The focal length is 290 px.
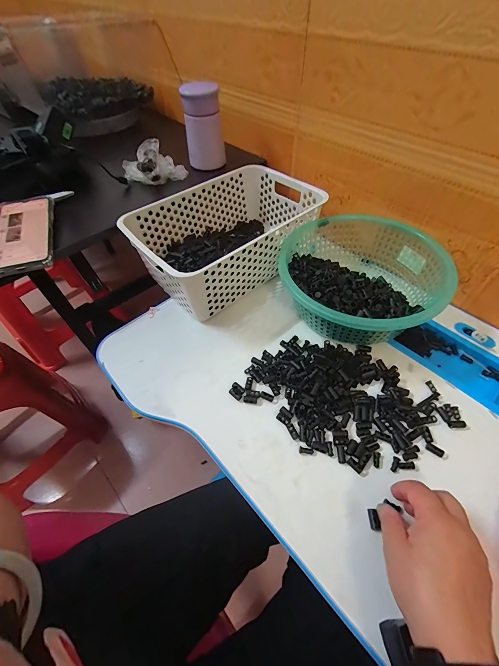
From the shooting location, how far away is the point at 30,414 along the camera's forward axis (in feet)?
3.475

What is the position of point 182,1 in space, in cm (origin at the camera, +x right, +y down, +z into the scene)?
(-15.0, -74.0, 64.3)

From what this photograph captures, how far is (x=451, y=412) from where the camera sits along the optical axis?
0.358 meters

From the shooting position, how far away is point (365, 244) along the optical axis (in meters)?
0.507

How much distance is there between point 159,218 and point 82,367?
911 mm

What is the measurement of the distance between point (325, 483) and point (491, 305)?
1.222ft

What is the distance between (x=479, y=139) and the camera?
0.345m

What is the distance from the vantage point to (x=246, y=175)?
576 mm

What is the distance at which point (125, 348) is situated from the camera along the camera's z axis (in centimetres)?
44.8

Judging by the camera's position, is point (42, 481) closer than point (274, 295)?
No

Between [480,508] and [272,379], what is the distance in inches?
10.24

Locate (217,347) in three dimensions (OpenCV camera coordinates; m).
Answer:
(-0.049, 0.022, 0.435)

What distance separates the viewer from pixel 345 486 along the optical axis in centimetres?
31.6

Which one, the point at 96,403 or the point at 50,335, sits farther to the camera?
the point at 50,335

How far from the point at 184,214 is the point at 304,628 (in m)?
0.654

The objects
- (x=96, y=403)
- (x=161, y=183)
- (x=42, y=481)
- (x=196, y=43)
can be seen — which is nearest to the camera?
(x=161, y=183)

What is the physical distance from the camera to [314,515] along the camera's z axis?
0.302 metres

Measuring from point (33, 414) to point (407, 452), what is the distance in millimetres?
1222

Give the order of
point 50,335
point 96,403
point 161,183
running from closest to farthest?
point 161,183 < point 96,403 < point 50,335

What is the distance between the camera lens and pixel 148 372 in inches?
16.42

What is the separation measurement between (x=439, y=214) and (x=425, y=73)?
17.7 cm

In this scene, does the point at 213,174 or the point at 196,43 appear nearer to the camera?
the point at 213,174

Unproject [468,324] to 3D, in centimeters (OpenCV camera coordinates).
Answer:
(34.7, -1.3, 45.1)
